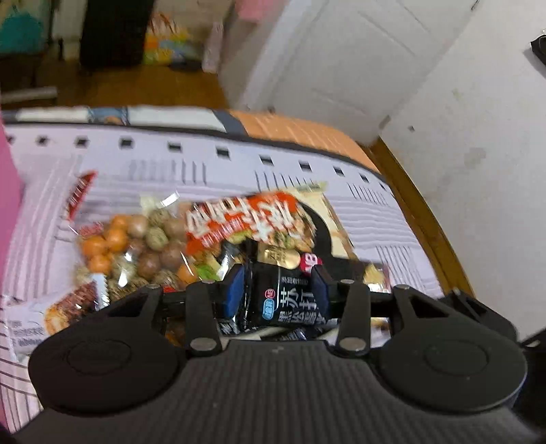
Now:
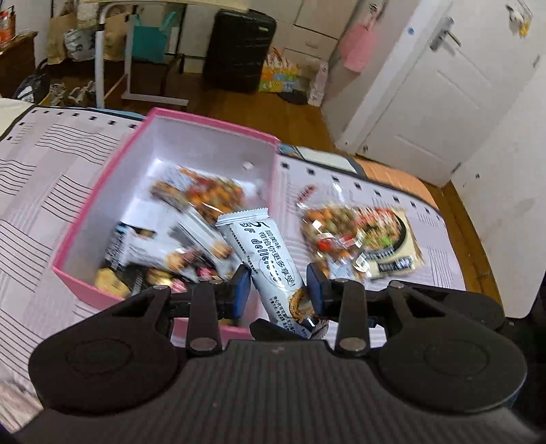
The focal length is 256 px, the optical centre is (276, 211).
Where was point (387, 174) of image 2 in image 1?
[288, 127]
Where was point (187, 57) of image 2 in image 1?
[65, 41]
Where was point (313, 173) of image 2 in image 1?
[130, 145]
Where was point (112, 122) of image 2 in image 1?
out of view
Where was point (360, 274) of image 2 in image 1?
hidden
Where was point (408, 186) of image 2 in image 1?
[327, 143]
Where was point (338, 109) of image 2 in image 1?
[235, 70]
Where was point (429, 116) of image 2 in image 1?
[348, 64]
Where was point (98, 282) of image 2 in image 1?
out of view
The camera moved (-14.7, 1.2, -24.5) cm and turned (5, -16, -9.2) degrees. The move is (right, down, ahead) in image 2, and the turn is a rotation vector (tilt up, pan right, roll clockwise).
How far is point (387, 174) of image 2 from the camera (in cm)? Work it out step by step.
Match in image 1: (288, 127)
Lens distortion: too large to triangulate
Depth ≈ 62.0 cm
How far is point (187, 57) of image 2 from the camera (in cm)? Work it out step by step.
Match in image 1: (65, 41)
Lens distortion: too large to triangulate
Depth ≈ 135.8 cm
